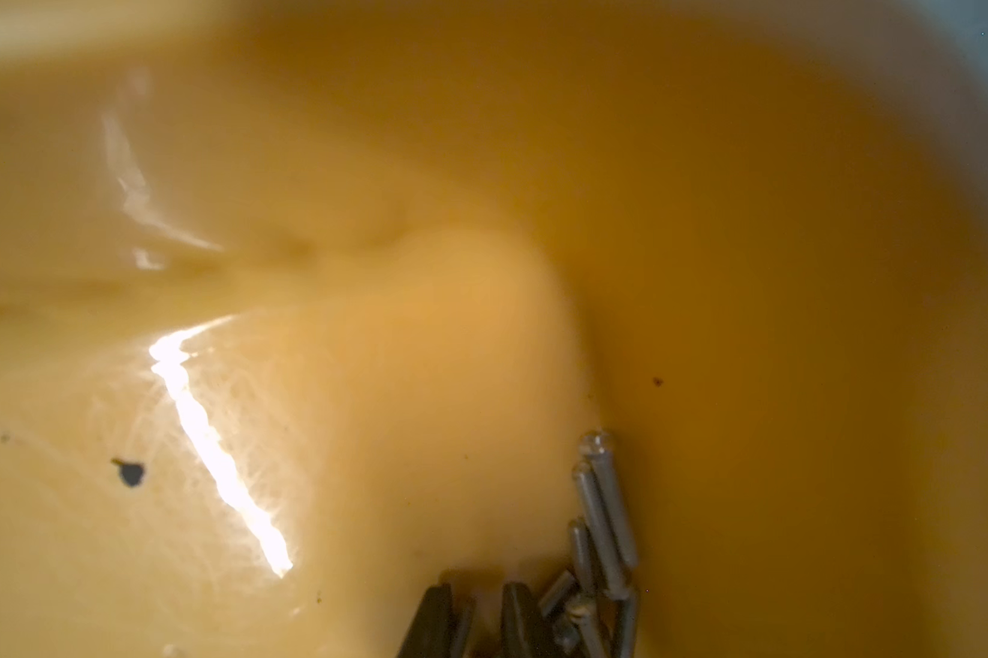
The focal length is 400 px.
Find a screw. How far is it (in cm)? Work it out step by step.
Location: (595, 446)
Endpoints: (593, 431), (621, 558)
Apparent size = sqrt((621 - 593)**2 + (558 - 431)**2) = 130 px
True size ~ 3.1 cm
Depth = focal length * true size / apparent size = 400 * 3.1 / 130 = 9.5 cm
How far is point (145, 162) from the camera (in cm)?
6.0
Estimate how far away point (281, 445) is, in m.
0.086
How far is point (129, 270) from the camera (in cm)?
7.3
